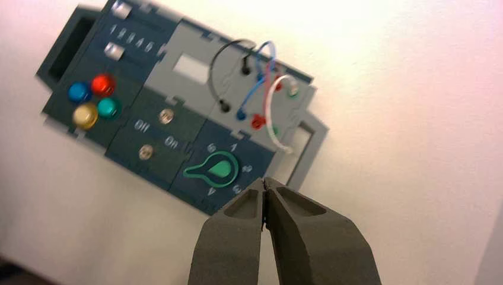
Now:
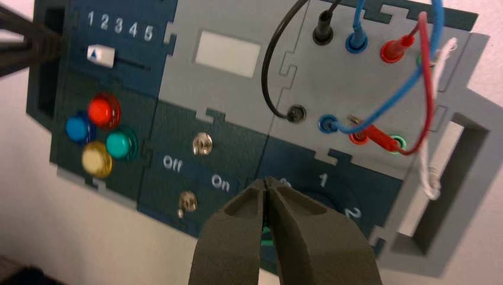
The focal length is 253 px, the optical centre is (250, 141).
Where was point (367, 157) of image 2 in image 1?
[258, 137]
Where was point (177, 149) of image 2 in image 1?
[147, 117]
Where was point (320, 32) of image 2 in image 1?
[243, 68]
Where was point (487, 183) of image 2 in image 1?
[313, 158]
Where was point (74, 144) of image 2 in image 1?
[70, 102]
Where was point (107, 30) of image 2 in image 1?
[122, 37]
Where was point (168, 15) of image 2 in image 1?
[165, 39]
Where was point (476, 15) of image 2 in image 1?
[313, 77]
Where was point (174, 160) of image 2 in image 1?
[144, 123]
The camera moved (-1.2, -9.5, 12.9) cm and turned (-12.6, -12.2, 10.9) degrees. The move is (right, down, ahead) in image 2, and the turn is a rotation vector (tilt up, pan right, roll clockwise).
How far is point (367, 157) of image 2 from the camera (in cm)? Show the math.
Same point in image 1: (258, 137)
Lens distortion: small
Corrected for the turn = (258, 137) rotated by (12.6, 12.2, -10.9) degrees = (308, 72)
Parallax in y = 72 - 157 = -85 px
Pixels from centre = 72 - 141 = -69 px
Depth = (focal length × move down - pixels from centre × move ahead) / parallax = (253 × (-9.5) - (-69) × 12.9) / (-85) = (-2403.5 - (-890.1)) / (-85) = -1513.4 / (-85) = 17.8 cm
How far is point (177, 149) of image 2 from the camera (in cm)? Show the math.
Same point in image 1: (147, 117)
Lens distortion: small
Corrected for the turn = (147, 117) rotated by (12.6, 12.2, -10.9) degrees = (195, 77)
Parallax in y = 77 - 149 = -72 px
Pixels from centre = 77 - 141 = -64 px
Depth = (focal length × move down - pixels from centre × move ahead) / parallax = (253 × (-9.5) - (-64) × 12.9) / (-72) = (-2403.5 - (-825.6)) / (-72) = -1577.9 / (-72) = 21.9 cm
